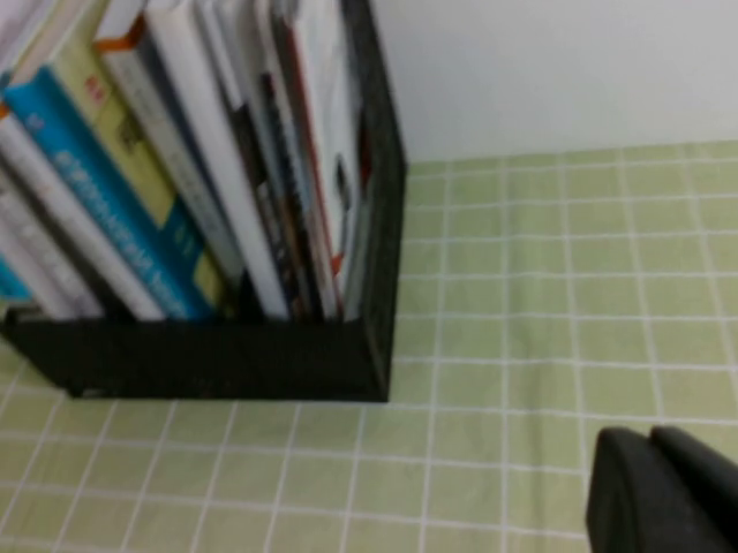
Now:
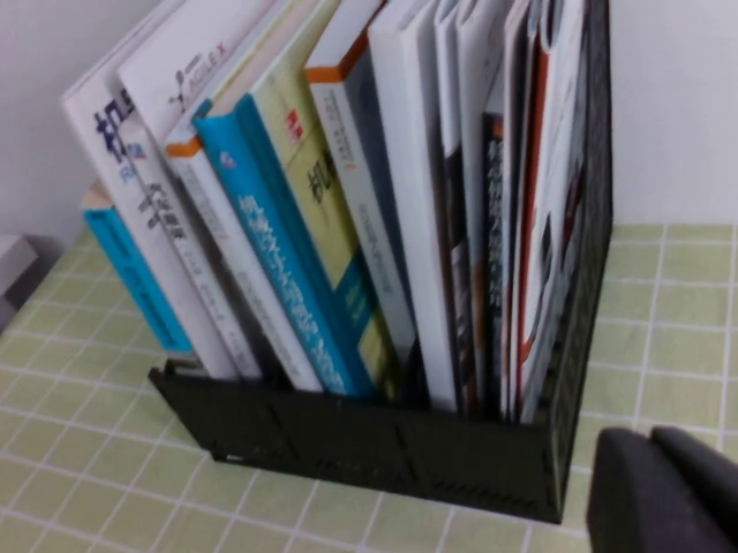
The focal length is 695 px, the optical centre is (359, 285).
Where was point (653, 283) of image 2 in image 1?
[443, 209]
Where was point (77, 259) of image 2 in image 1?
out of view
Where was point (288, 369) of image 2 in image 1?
[129, 303]
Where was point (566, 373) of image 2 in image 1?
[374, 284]
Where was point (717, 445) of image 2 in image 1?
[503, 327]
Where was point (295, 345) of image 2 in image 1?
[133, 281]
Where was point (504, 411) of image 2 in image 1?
[327, 315]
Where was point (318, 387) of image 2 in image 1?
[160, 316]
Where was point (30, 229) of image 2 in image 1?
out of view
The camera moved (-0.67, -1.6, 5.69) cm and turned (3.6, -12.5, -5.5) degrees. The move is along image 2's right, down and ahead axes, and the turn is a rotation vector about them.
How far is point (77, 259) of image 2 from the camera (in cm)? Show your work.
Match in image 1: out of view, so can't triangulate
Depth ≈ 74.3 cm
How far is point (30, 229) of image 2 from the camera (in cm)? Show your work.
Match in image 1: out of view, so can't triangulate
Depth ≈ 84.1 cm
